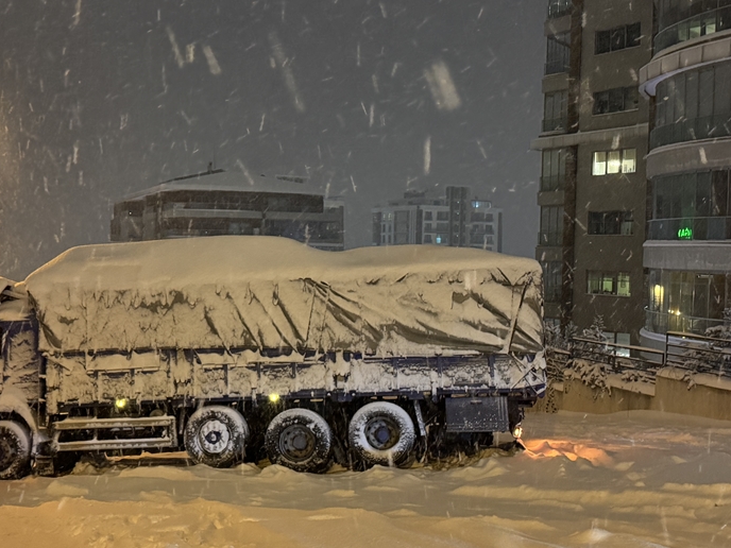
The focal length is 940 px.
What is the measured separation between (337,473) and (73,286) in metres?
4.86

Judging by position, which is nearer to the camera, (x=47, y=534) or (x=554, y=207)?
(x=47, y=534)

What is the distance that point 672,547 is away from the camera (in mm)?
8422

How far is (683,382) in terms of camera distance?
19.4 metres

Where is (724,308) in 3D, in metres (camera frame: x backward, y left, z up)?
(-27.97, -10.45, -1.02)

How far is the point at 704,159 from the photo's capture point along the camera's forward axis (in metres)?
28.6

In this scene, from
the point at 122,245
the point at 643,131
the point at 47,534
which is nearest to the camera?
the point at 47,534

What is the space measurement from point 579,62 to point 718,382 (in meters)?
27.6

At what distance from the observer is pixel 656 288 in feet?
104

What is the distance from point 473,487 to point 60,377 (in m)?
6.52

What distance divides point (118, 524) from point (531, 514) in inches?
172

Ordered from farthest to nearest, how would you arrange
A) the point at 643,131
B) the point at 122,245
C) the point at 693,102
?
the point at 643,131
the point at 693,102
the point at 122,245

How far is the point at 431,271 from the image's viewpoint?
14471 mm

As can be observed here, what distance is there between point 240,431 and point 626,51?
31762 millimetres

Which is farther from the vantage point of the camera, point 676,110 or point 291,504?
point 676,110

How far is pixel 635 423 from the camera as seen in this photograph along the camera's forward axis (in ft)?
56.6

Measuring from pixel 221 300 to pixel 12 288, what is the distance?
3.43 metres

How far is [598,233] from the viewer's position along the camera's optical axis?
42.1 m

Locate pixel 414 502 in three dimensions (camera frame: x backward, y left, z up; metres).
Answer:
(-10.73, -0.56, -2.62)

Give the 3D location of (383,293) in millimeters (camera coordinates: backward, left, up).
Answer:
(-14311, -260, -302)

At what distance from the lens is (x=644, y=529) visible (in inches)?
360

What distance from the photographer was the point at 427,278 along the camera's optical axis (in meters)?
14.4
